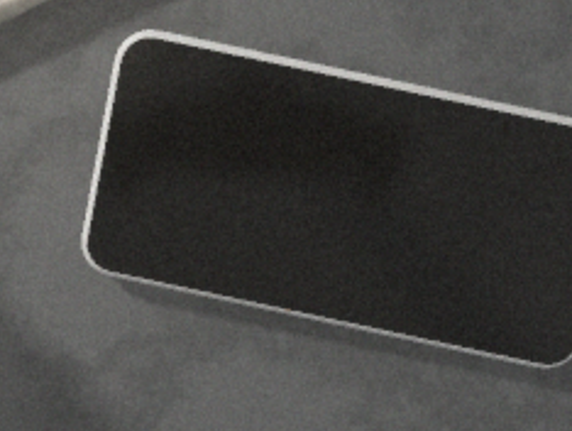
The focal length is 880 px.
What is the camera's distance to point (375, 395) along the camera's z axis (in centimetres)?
28.8

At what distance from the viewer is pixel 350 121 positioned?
0.846 ft

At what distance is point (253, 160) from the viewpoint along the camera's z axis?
258 millimetres

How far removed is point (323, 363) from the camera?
0.933 ft

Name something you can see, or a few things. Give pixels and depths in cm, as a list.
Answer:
- phone [358,199]: 26.4 cm
